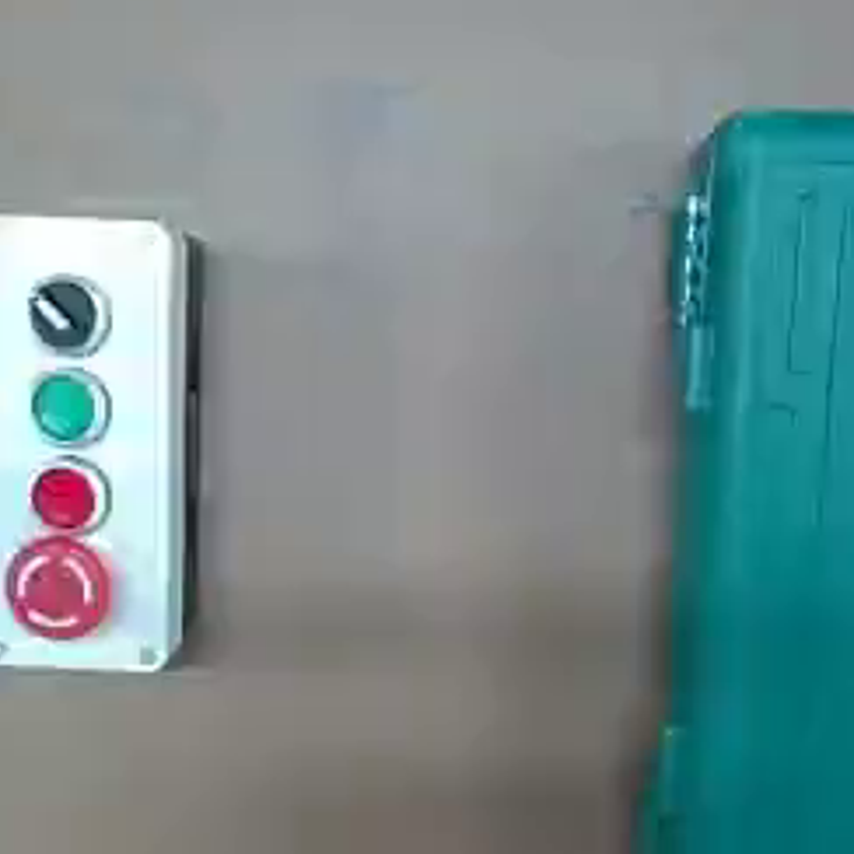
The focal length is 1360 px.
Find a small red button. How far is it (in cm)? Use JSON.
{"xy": [61, 495], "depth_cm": 49.9}
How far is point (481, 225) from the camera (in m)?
0.556
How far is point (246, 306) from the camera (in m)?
0.561
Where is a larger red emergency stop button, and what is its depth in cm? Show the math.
Position in the image: (54, 582)
Edge pixels: (8, 588), (110, 588)
Size in pixels = 110 - 8 = 102 px
Actual size ≈ 3.7 cm
Depth = focal length × actual size / size in pixels = 1360 × 3.7 / 102 = 49.3 cm
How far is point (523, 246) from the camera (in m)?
0.557
